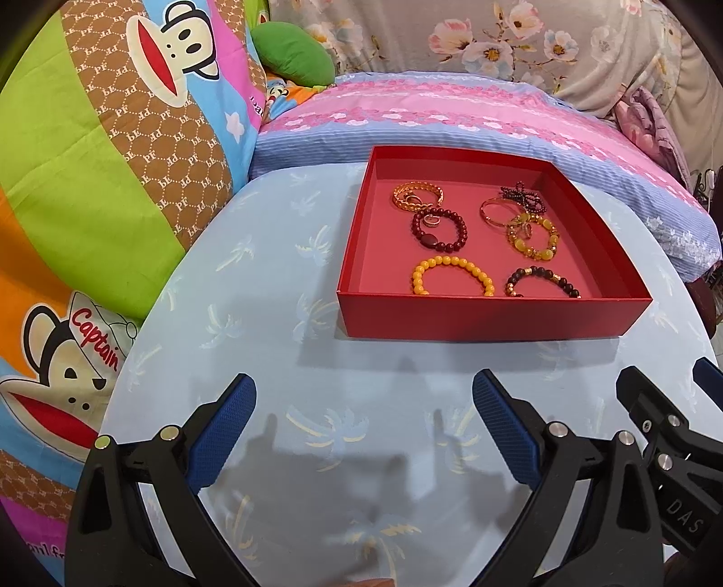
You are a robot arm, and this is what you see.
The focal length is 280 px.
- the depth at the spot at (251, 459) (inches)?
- 5.6 in
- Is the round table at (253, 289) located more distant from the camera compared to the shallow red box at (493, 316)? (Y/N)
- Y
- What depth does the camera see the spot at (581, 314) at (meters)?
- 0.145 m
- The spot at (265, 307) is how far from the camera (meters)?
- 0.221 m
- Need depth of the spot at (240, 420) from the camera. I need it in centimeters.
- 8.7 cm
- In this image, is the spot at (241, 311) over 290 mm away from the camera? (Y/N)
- N
